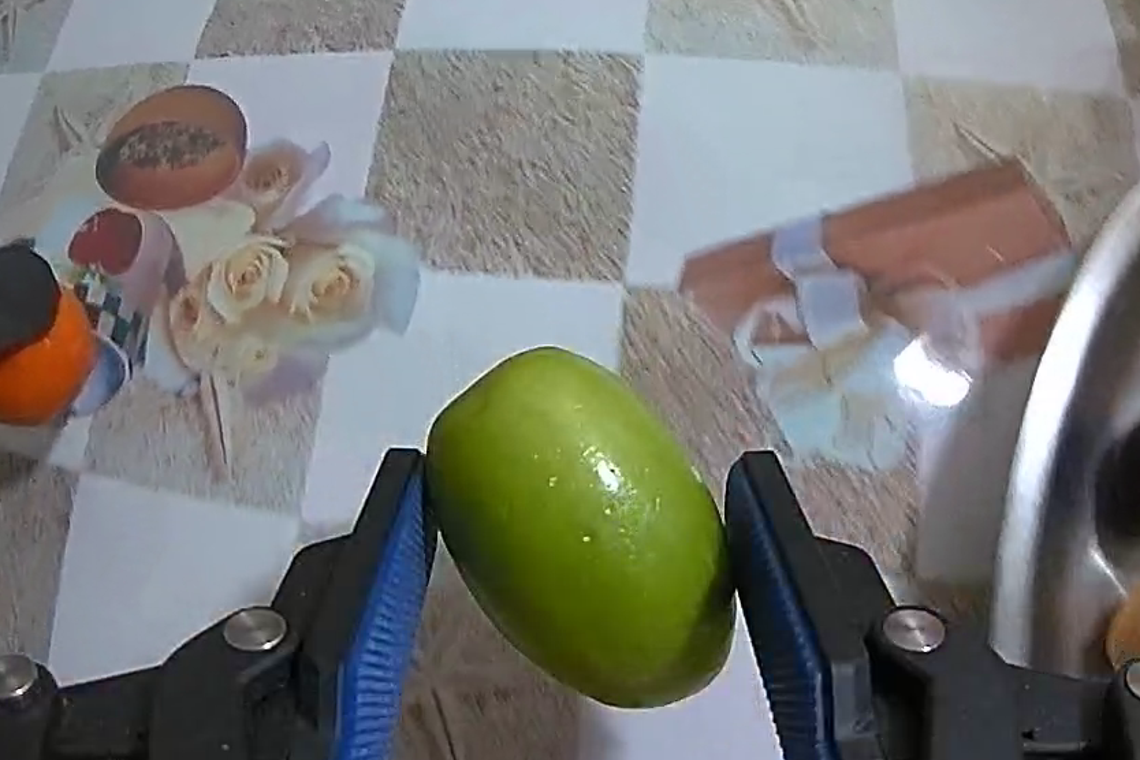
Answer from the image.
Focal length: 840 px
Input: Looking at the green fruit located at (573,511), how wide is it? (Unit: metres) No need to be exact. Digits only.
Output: 0.03
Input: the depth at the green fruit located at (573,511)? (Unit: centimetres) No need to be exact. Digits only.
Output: 10
